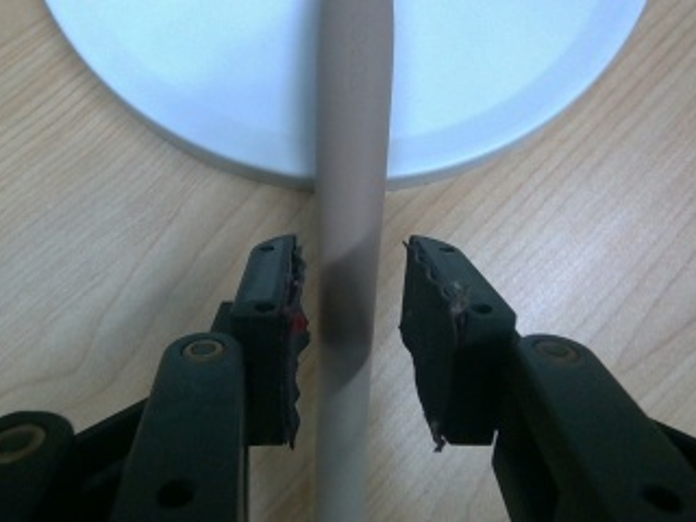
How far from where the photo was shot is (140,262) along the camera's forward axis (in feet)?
0.469

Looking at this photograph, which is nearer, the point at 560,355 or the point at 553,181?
the point at 560,355

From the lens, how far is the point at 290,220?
0.490ft

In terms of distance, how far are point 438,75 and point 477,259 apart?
0.059 meters

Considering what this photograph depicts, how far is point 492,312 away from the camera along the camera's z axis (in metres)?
0.078

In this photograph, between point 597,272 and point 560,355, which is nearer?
point 560,355

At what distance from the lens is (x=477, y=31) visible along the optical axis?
15.3cm

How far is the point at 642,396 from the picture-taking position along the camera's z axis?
0.154m

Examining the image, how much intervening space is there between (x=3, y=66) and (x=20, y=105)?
0.59 inches

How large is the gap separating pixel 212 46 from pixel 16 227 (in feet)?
0.275

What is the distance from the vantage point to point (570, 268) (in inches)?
6.15

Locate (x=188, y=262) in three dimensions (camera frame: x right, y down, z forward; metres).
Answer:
(-0.050, 0.000, 0.145)

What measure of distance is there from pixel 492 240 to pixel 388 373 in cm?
5.4

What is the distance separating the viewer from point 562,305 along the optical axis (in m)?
0.155

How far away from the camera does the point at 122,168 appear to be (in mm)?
146

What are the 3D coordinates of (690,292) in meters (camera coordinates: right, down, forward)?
(0.109, 0.010, 0.159)

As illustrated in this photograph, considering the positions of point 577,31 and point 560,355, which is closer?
point 560,355
